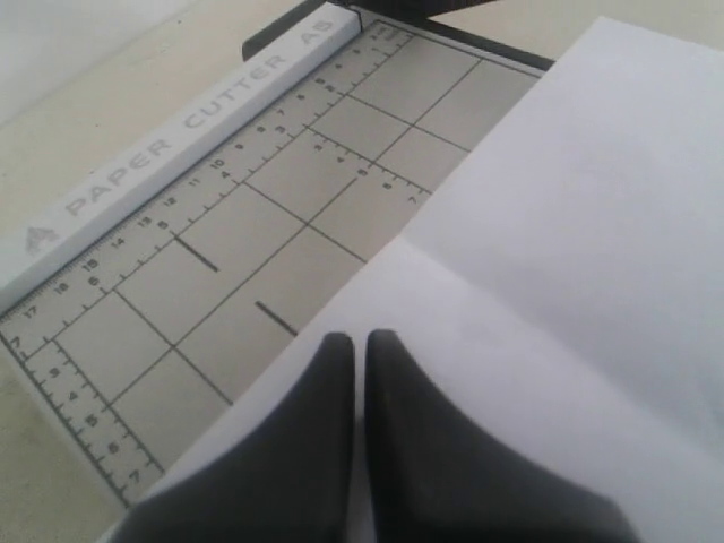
Compute the depth of the point at (481, 497) in camera coordinates. Measure in millimeters.
59 mm.
How far off is the paper seen at (588, 226) from whoever took this picture (millimeters)?
146 mm.
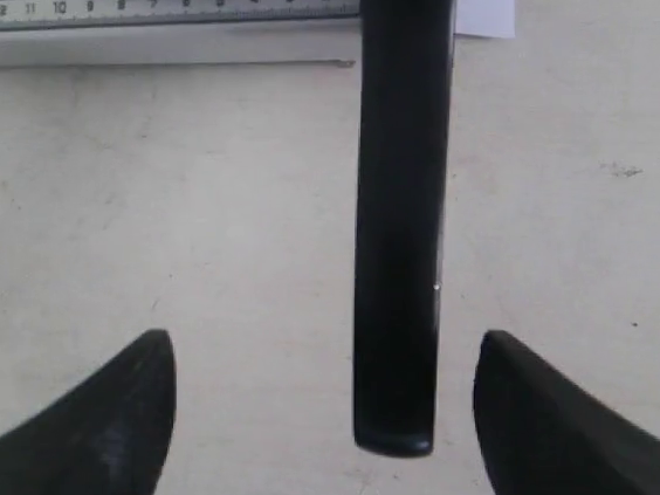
Compute the depth of the point at (239, 60) in camera coordinates. Measure in millimeters.
189 mm.
How far off is the point at (207, 229) from whoever took this picture (millimeters)?
203 mm.
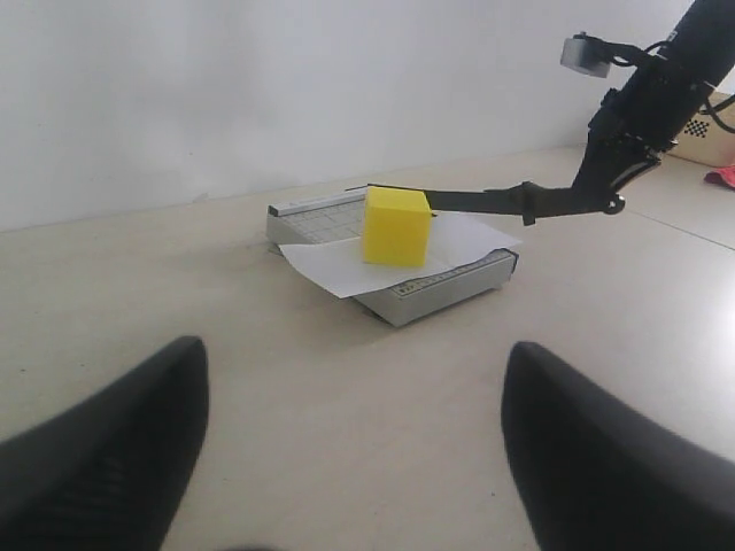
Compute the depth of the cube seen at (396, 225) in camera coordinates. Measure in millimeters.
535 mm.
How far off is the blade seen at (471, 201) from whoever took this picture (millimeters)?
621 mm.
